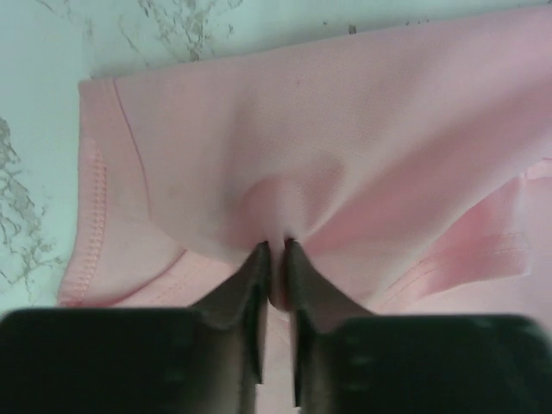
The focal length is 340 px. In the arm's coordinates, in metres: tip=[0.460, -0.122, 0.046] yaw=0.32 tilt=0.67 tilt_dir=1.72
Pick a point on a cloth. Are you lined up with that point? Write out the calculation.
Cloth: pixel (392, 148)
Spot straight below the gripper: (273, 239)
Offset right in the picture ≈ 0.065 m
Offset up in the picture ≈ 0.043 m
Picture right, in the arm's axes = (cos(yaw), sin(yaw)) = (cos(0.32), sin(0.32)) = (0.949, 0.315)
Picture up, in the arm's axes = (-sin(yaw), cos(yaw)) = (-0.315, 0.949)
Move = offset right × picture right + offset up × picture up = 0.065 × (0.949, 0.315) + 0.043 × (-0.315, 0.949) = (0.048, 0.061) m
Target = tip + move = (0.460, -0.122) + (0.048, 0.061) = (0.508, -0.061) m
Length of the move = √(0.048² + 0.061²) = 0.078 m
Lined up (within 0.02 m)? 0.078 ≥ 0.02, so no
